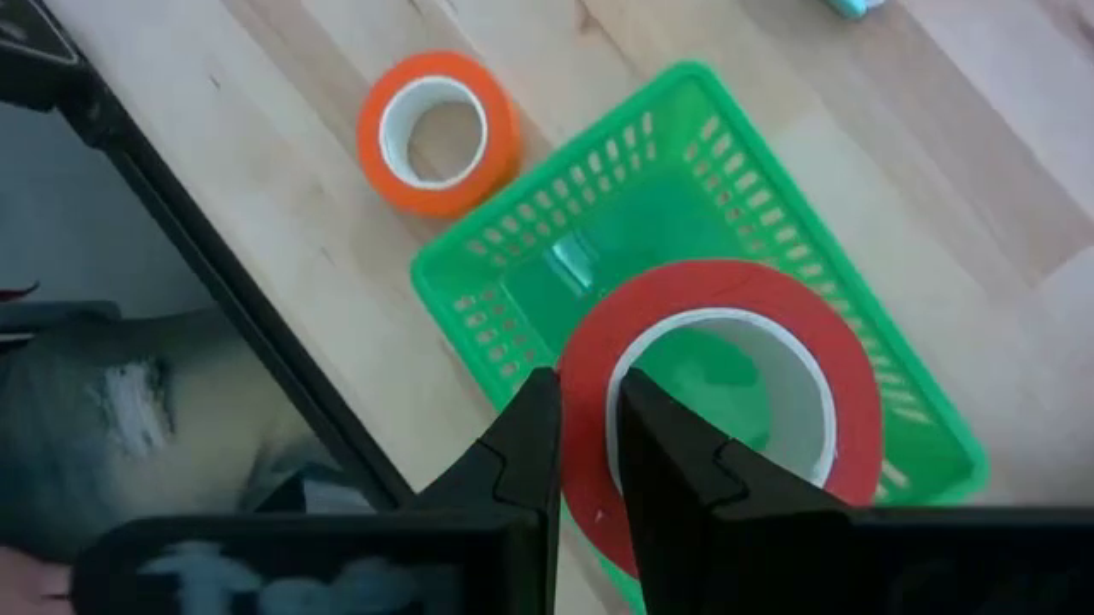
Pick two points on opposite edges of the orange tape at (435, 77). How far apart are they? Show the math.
Real size ≈ 6.2 cm
Opposite edges: (371, 184), (500, 88)
Size in the image = √((500 - 371)² + (184 - 88)²) = 161 px
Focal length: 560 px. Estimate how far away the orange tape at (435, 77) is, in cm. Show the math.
Depth = focal length × real size / size in the image = 560 × 6.2 / 161 = 21.6 cm
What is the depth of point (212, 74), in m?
0.248
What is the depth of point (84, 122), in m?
0.254
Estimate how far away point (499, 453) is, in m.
0.071
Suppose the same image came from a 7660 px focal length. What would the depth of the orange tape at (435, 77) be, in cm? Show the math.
Depth = focal length × real size / size in the image = 7660 × 6.2 / 161 = 295.0 cm
